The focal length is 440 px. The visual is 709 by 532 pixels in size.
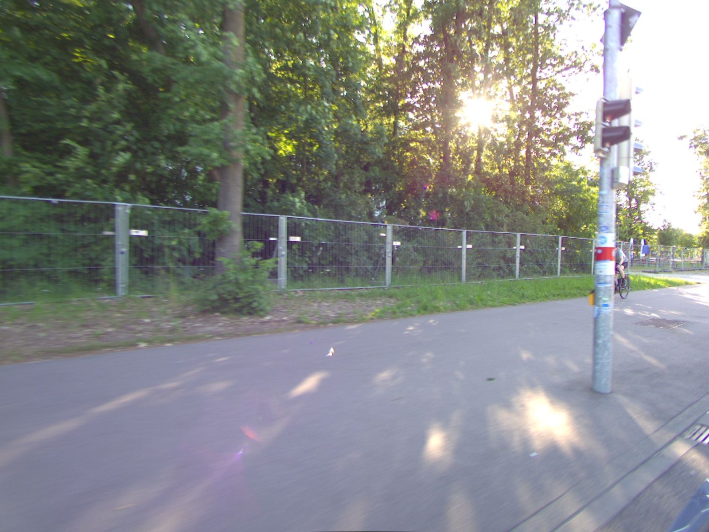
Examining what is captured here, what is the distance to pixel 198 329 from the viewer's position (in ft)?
22.0

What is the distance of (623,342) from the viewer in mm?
7170

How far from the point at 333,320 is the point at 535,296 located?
23.1 feet

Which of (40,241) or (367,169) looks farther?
(367,169)

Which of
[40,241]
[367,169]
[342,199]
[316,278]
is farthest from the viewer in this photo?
[367,169]

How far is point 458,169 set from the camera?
1727cm

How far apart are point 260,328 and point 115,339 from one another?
2.01 m

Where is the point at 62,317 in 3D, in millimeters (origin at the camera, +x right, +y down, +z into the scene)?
(-4471, 763, 6897)

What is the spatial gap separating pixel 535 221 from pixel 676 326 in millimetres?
13993

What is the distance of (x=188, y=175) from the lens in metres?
11.9

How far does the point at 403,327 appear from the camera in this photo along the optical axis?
7.64 meters

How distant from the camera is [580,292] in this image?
542 inches

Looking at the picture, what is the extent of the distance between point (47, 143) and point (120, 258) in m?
3.78

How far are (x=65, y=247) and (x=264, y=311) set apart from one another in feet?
15.3

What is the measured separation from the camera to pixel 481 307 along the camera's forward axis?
1007 cm

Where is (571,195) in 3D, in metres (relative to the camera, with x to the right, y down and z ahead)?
(10.76, -3.33, 21.41)

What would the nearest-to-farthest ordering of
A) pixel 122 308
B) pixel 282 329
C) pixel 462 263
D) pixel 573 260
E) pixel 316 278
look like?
pixel 282 329 → pixel 122 308 → pixel 316 278 → pixel 462 263 → pixel 573 260

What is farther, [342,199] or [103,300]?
[342,199]

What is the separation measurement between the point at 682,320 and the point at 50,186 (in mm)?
13673

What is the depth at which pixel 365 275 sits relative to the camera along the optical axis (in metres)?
13.8

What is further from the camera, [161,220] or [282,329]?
[161,220]

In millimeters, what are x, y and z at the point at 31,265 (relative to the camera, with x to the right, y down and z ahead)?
(-6963, -15, 9713)

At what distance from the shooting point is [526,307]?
10.5 m
